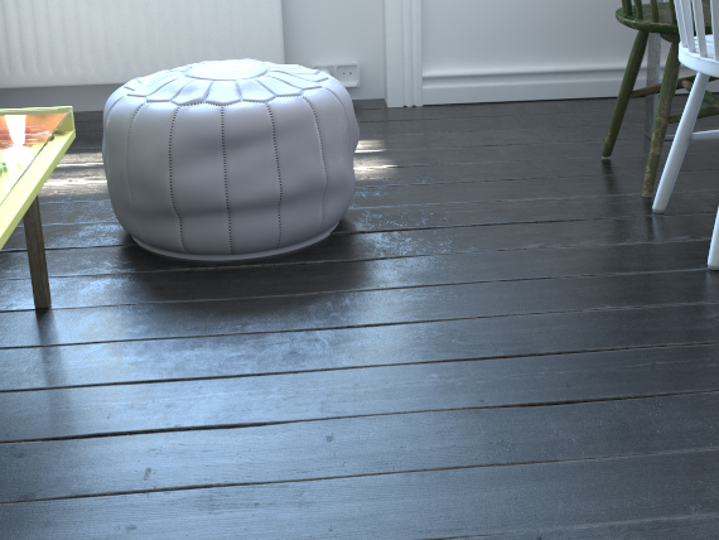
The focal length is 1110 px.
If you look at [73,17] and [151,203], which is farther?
[73,17]

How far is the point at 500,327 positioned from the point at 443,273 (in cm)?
29

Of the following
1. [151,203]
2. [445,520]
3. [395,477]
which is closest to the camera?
[445,520]

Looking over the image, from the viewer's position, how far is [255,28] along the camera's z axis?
373cm

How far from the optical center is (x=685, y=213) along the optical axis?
2.71 m

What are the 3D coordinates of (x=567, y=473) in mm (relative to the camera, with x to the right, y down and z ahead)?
(311, 304, 1679)

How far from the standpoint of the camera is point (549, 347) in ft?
6.78

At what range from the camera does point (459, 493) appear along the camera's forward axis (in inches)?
64.7

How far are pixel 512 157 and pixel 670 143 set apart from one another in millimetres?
505

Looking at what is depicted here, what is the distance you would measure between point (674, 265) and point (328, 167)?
0.80 metres

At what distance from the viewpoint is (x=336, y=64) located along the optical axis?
386 centimetres

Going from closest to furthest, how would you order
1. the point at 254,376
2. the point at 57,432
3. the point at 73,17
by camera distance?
the point at 57,432, the point at 254,376, the point at 73,17

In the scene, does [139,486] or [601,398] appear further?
[601,398]

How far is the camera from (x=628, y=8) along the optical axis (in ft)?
9.29

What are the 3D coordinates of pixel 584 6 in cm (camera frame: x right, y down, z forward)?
(78, -91, 375)

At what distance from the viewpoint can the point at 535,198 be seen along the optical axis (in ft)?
9.37

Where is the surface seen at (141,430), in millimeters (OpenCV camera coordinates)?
(-351, 258, 1848)

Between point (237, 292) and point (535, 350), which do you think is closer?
point (535, 350)

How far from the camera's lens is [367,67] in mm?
3895

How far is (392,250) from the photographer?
2551mm

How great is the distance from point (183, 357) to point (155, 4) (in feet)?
6.34

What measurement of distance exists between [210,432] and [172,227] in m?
0.77

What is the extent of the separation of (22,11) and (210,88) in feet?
4.82
